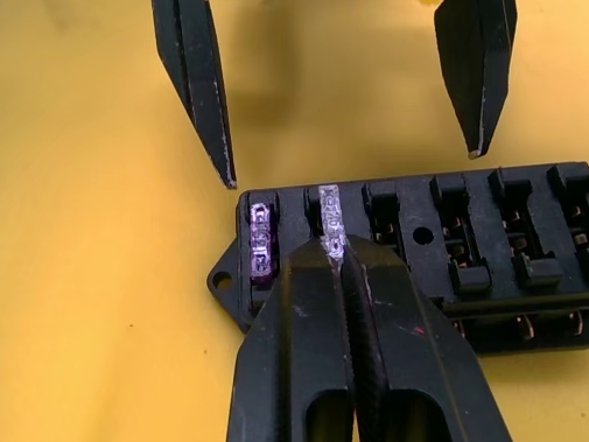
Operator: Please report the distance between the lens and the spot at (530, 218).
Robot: roughly 0.113 m
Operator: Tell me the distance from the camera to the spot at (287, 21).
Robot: roughly 0.182 m
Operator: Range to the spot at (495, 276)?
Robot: roughly 0.108 m
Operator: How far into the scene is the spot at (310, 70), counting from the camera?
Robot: roughly 0.171 m
